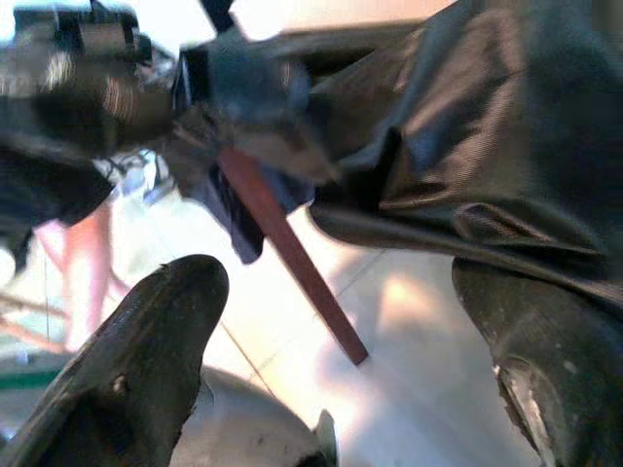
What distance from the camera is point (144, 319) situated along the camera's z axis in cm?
6.8

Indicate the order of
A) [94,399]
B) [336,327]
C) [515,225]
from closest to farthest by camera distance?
[94,399], [515,225], [336,327]

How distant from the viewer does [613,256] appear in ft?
0.23

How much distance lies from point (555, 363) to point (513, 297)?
0.54 inches

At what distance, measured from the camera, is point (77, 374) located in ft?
0.20

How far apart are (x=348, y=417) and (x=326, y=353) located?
0.16 meters

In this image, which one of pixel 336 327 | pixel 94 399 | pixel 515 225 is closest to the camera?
pixel 94 399

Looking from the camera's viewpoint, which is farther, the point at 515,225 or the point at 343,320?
the point at 343,320

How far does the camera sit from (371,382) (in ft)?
2.72

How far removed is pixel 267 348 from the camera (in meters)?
0.98

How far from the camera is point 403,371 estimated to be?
824 millimetres

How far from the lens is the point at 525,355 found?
2.65 inches

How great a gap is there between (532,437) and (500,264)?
1.21 inches

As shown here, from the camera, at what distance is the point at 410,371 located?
820 millimetres

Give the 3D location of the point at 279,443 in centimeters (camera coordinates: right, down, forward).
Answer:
(-2.6, 17.7, 32.3)

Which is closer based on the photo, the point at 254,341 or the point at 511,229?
the point at 511,229

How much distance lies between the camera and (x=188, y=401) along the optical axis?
0.08 m

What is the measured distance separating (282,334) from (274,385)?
0.462 feet

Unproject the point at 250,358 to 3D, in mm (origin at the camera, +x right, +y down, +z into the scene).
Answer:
(-150, 324, 980)

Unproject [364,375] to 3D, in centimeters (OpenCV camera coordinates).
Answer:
(11.5, 31.5, 84.5)

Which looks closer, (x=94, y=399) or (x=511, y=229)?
(x=94, y=399)
